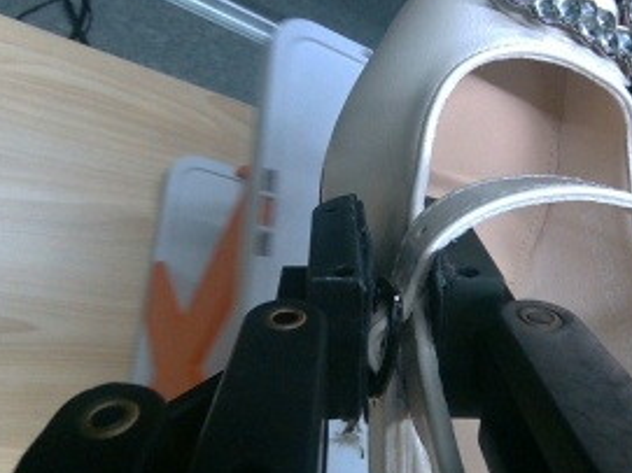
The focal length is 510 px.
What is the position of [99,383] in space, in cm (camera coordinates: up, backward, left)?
(-8.7, -30.6, 12.9)

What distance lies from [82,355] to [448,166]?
253 mm

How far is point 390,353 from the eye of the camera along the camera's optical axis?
3.43 inches

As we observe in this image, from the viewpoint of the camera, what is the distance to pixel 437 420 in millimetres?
73

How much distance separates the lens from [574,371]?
0.199 ft

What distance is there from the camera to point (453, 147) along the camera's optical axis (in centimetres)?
15.4

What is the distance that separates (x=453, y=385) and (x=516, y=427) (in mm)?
14

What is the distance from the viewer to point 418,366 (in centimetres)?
8.1

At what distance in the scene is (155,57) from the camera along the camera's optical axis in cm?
103.9

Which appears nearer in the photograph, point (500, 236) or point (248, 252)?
point (500, 236)

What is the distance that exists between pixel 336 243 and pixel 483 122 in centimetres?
9.3

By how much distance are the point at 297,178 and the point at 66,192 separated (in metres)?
0.194

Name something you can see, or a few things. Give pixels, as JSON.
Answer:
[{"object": "strap", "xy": [551, 192]}]

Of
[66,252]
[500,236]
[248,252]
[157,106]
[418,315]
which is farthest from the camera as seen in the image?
[157,106]

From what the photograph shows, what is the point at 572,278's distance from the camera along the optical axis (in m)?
0.164

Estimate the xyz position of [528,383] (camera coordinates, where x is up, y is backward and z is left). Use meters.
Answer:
(-0.018, -0.062, -0.026)

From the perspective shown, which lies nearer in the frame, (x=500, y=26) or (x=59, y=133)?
(x=500, y=26)

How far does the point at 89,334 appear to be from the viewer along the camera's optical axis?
12.23 inches
